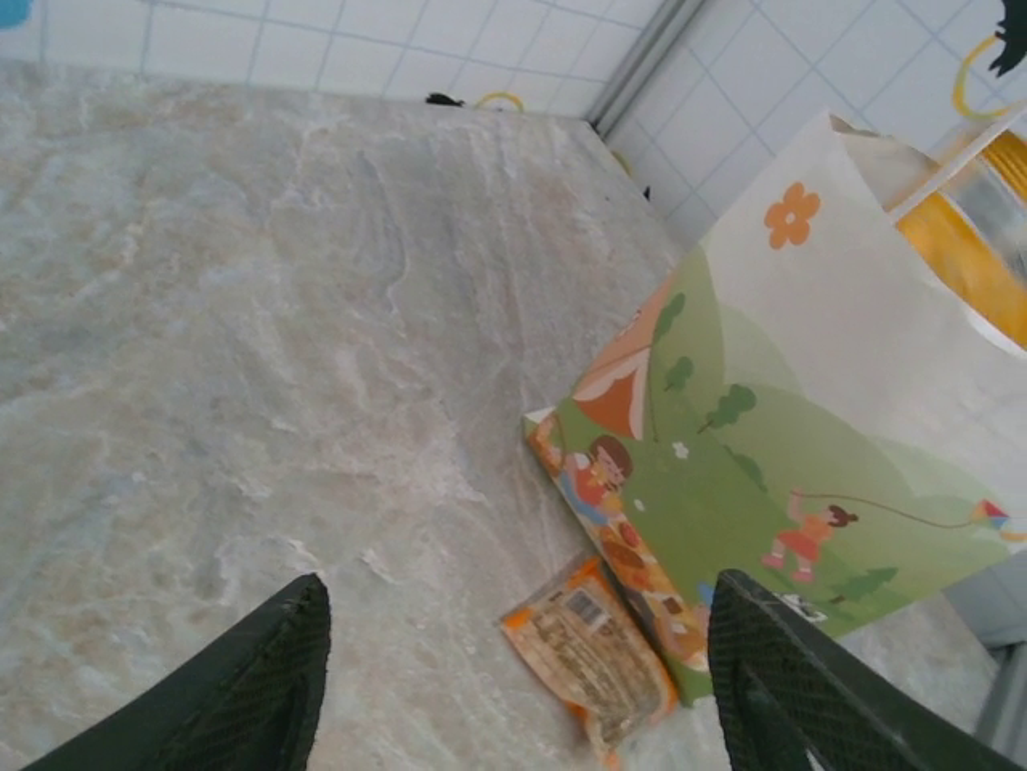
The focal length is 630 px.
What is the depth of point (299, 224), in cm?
43.2
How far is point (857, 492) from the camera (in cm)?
24.3
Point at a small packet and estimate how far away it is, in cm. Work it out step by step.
Location: (575, 635)
Opposite edges: (548, 591), (641, 725)
Size in pixels = sqrt((641 - 548)^2 + (725 - 591)^2) = 163 px
Actual size ≈ 8.4 cm
Distance = focal length * actual size / size in pixels = 630 * 8.4 / 163 = 32.5 cm
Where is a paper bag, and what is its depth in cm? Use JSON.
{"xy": [804, 418], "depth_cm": 24.4}
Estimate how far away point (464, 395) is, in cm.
42.2
